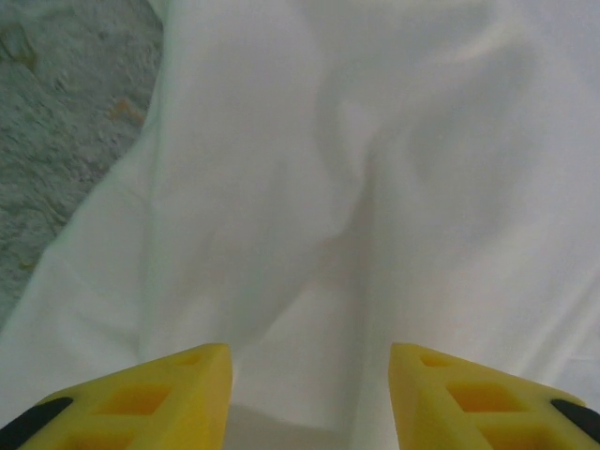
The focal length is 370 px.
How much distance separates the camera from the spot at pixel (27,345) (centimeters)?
Roughly 13 cm from the viewpoint.
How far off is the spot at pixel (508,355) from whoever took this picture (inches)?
The depth is 6 in.
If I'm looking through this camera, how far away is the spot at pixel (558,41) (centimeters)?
It's roughly 14 cm from the lens.
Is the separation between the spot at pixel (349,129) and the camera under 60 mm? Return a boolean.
False
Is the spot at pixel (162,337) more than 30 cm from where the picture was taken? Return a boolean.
False
